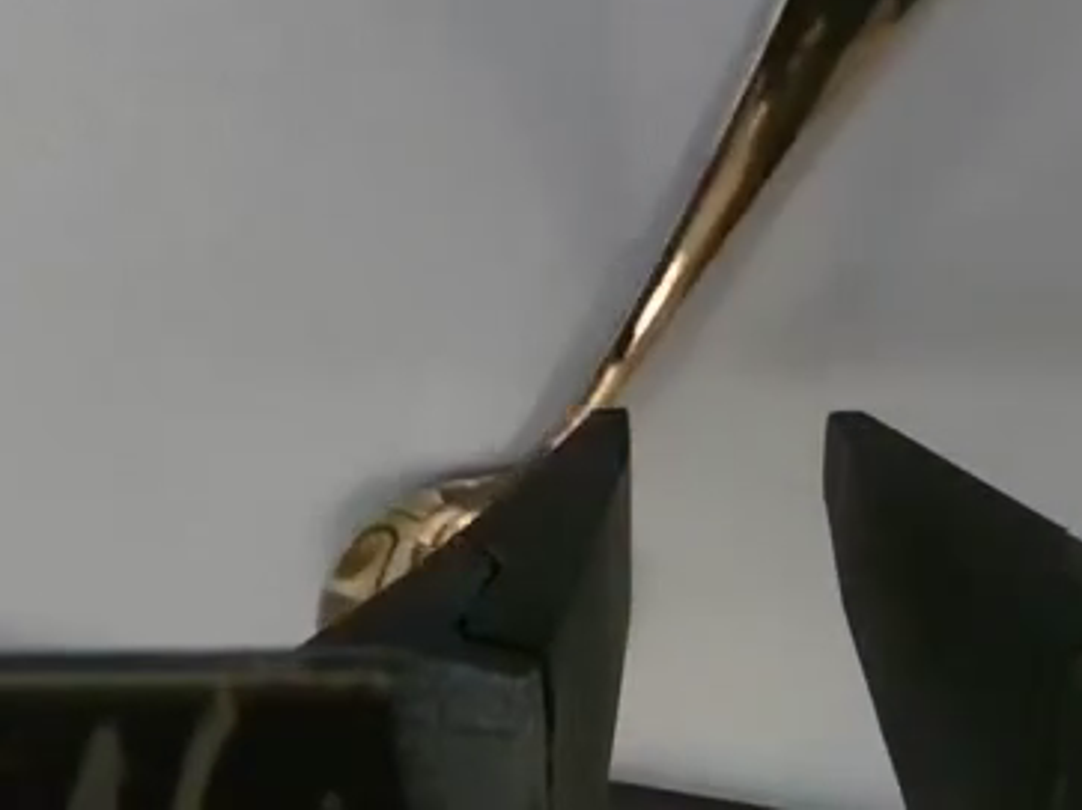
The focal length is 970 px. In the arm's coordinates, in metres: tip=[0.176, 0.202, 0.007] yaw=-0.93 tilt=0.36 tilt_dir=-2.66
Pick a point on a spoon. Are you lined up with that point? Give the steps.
Spoon: pixel (761, 126)
Where the gripper would land: (733, 340)
Gap right in the image ≈ 0.001 m
Gap up in the image ≈ 0.033 m
Image right, in the arm's axes = (cos(yaw), sin(yaw)) = (cos(-0.93), sin(-0.93)) = (0.598, -0.802)
Image up, in the arm's axes = (-sin(yaw), cos(yaw)) = (0.802, 0.598)
Move = gap right × image right + gap up × image up = 0.001 × (0.598, -0.802) + 0.033 × (0.802, 0.598) = (0.027, 0.019) m
Target = tip + move = (0.176, 0.202) + (0.027, 0.019) = (0.203, 0.221) m
Distance to move = √(0.027² + 0.019²) = 0.033 m
Lined up (within 0.02 m)? 0.033 ≥ 0.02, so no
